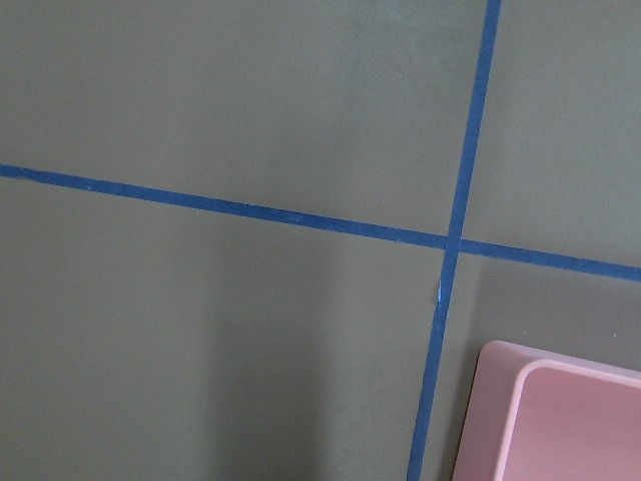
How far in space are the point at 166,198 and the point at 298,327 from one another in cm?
14.5

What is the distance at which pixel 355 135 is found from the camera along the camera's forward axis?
355mm

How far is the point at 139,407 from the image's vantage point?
365mm

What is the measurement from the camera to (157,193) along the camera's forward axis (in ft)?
1.200

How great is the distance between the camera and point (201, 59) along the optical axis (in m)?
0.365

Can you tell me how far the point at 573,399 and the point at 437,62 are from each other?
0.270 metres

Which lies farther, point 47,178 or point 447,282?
point 47,178

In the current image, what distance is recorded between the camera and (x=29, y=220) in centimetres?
37.3

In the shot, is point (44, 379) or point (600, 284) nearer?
point (600, 284)

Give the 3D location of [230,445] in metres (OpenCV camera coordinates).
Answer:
(-0.070, 0.160, 0.359)

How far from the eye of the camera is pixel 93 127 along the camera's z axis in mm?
371

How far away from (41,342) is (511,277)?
37.1 cm

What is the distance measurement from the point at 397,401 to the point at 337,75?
0.253 meters

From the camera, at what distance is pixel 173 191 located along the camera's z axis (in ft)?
1.197

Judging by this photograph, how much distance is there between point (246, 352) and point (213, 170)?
14.4cm

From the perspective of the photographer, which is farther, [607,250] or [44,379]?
[44,379]

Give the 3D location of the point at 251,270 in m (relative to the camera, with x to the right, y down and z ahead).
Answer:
(-0.054, 0.024, 0.360)

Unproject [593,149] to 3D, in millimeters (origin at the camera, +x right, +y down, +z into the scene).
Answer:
(201, -66, 342)

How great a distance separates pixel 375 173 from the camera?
35.3cm

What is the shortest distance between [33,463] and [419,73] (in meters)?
0.433

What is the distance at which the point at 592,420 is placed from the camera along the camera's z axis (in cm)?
33.8
